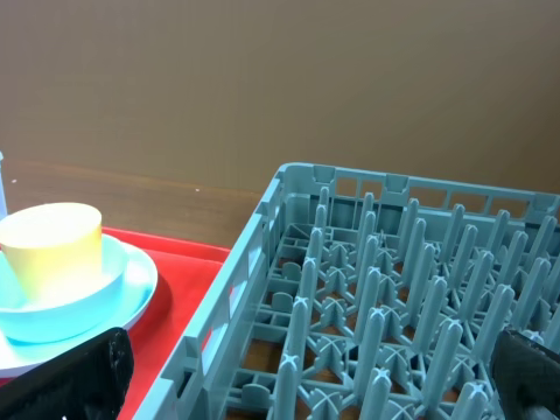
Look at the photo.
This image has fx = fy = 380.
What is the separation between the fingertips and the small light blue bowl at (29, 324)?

297 mm.

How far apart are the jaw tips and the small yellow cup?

304 mm.

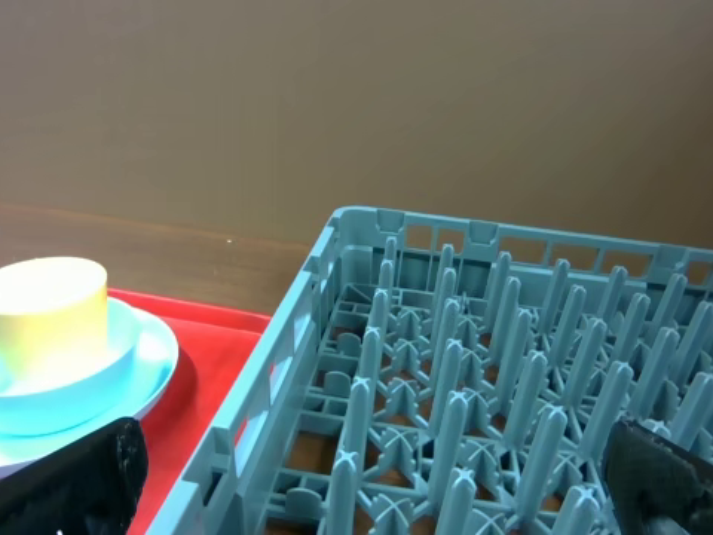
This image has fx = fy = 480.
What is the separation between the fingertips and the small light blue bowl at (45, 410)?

291 mm.

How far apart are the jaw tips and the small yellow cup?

303 mm.

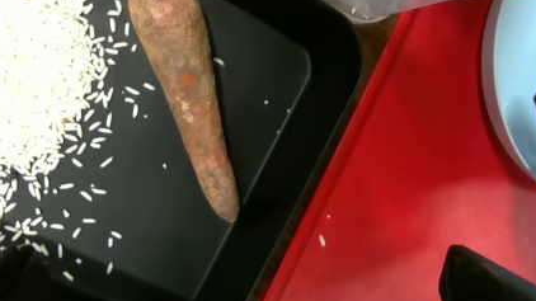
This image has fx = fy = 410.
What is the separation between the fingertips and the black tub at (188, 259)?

130 mm.

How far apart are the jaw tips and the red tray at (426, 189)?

182 mm.

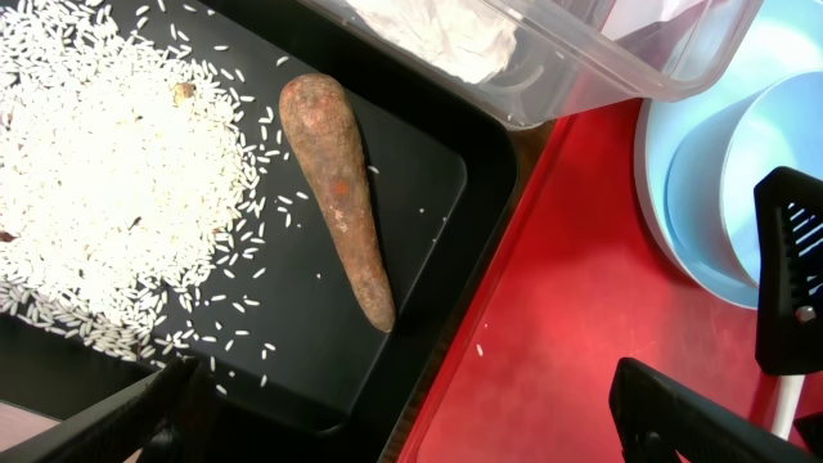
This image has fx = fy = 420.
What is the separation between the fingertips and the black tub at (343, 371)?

130 mm.

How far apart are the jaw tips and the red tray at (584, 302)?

180 mm.

